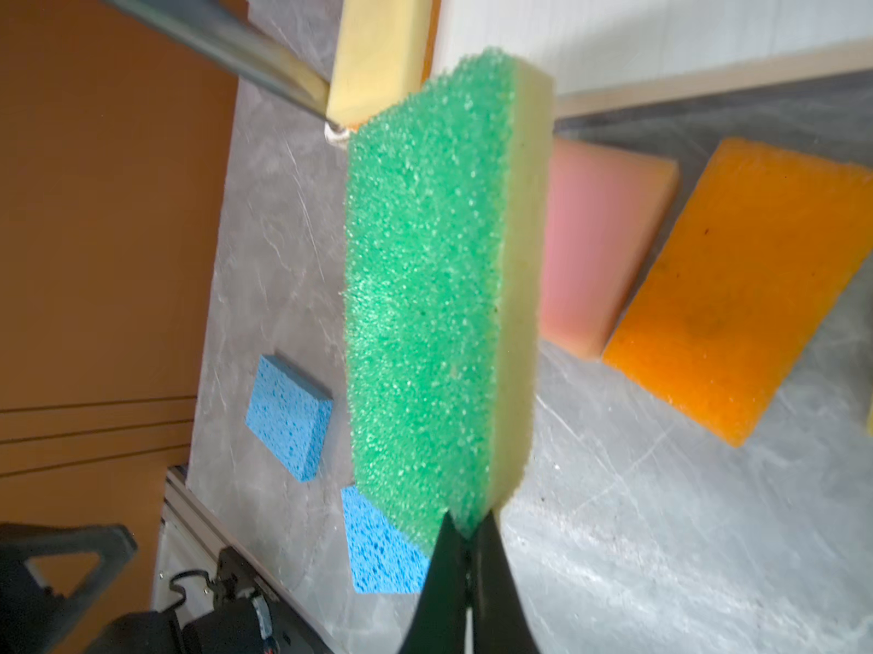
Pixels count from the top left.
If you measured the green sponge with a tape, what would you get along its longest side in millimeters? It comes to about 118 mm.
